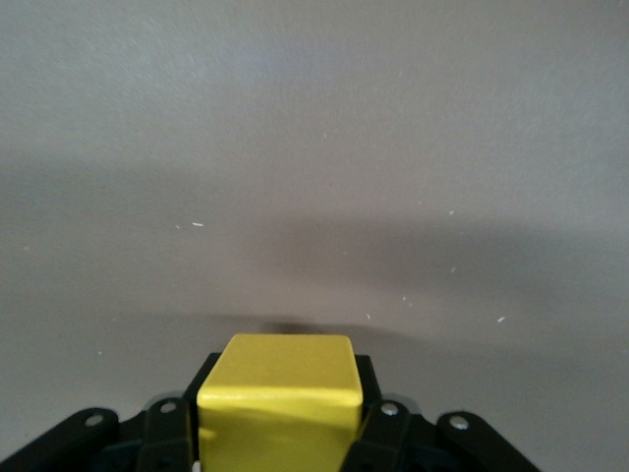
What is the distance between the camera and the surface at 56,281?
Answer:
18.3 cm
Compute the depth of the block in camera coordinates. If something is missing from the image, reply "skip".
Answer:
11.6 cm
